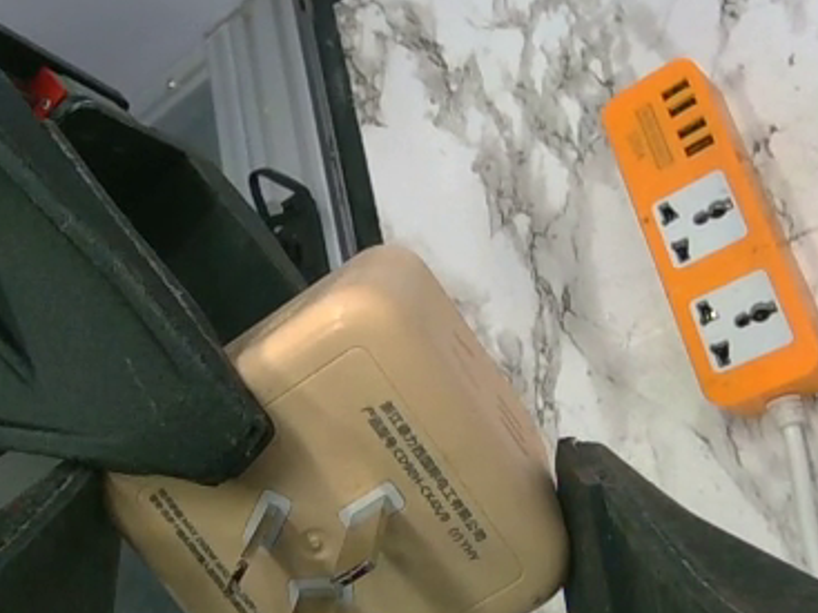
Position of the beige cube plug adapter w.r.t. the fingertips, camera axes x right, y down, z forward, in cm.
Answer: (0.5, 0.8, -2.3)
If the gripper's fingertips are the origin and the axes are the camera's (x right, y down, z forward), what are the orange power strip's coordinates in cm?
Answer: (14.7, -3.6, 20.6)
